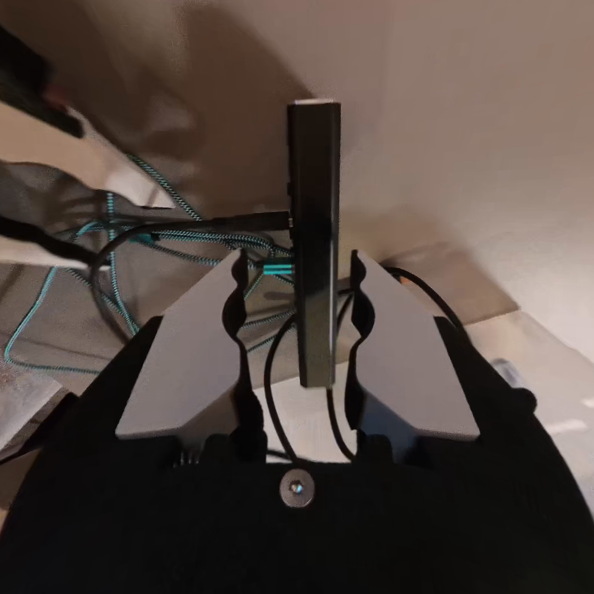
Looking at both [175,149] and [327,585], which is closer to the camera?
[327,585]

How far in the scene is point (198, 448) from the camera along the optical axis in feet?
0.225

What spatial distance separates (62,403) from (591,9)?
0.809 m

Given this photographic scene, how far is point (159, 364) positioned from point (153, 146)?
161 millimetres

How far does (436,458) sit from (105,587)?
0.182ft

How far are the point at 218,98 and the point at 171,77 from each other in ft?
0.089

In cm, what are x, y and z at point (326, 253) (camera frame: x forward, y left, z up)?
(16.0, -1.6, 2.5)

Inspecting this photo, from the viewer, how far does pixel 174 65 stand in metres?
0.158

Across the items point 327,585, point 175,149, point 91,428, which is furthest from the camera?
point 175,149

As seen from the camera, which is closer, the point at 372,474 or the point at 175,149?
the point at 372,474

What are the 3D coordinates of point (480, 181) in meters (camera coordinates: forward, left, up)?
(0.187, -0.117, 0.075)

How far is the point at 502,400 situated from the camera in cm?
7.0

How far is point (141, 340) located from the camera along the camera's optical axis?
3.40 inches

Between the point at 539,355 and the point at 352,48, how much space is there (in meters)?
0.220

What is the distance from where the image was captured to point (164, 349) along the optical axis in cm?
8.3

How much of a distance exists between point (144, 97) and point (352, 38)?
0.119 metres

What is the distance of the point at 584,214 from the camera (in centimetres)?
19.6

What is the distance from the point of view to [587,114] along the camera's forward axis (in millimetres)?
163

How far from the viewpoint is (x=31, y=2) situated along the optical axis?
0.145 m

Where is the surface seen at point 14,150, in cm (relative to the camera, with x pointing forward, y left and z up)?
(12.4, 11.9, 6.3)

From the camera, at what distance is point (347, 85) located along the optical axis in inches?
6.30

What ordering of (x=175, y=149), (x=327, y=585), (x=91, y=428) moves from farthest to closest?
(x=175, y=149)
(x=91, y=428)
(x=327, y=585)
